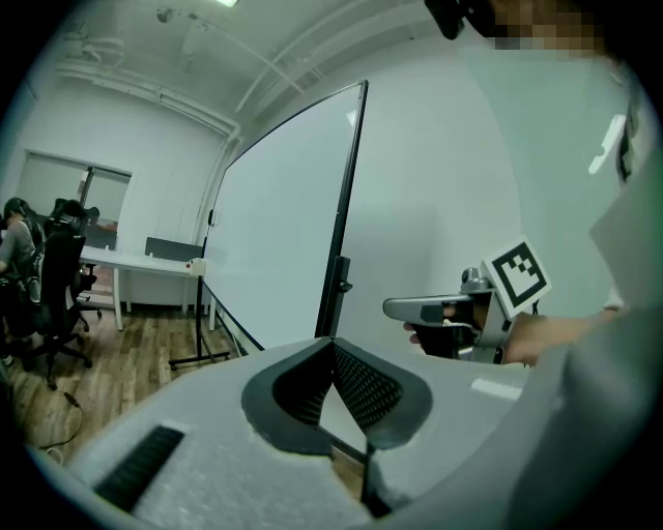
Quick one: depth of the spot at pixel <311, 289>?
33.9 cm or so.
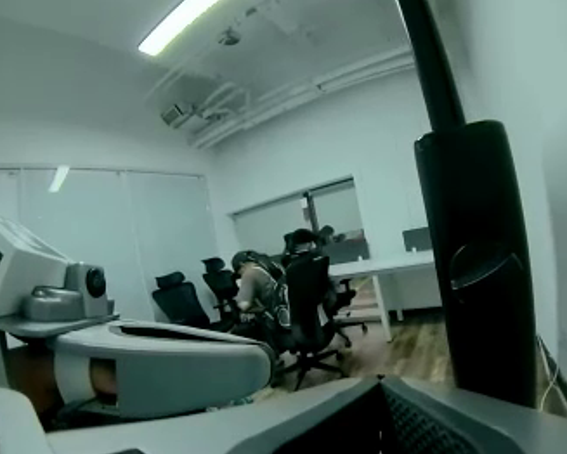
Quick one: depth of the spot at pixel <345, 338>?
248.3 cm or so.
